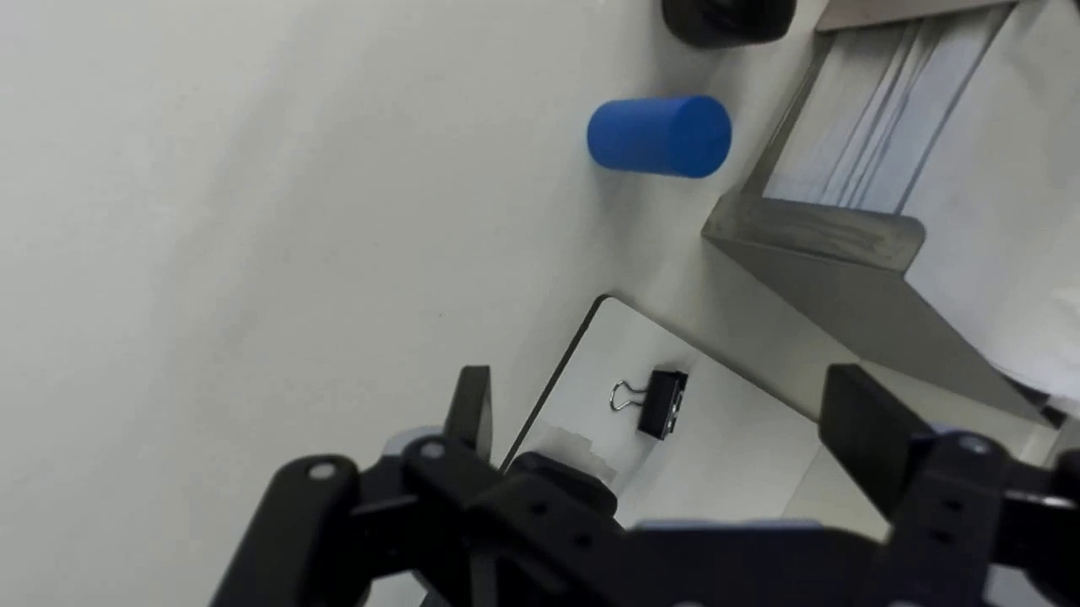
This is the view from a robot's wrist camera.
(1) The white board at column 721, row 473 would fall on which page of a book spread, left or right, if the image is printed mirrored?
Solution: left
(2) To tow the white board at column 721, row 473 toward the nearer side edge of the picture, do you pull it right?
Solution: yes
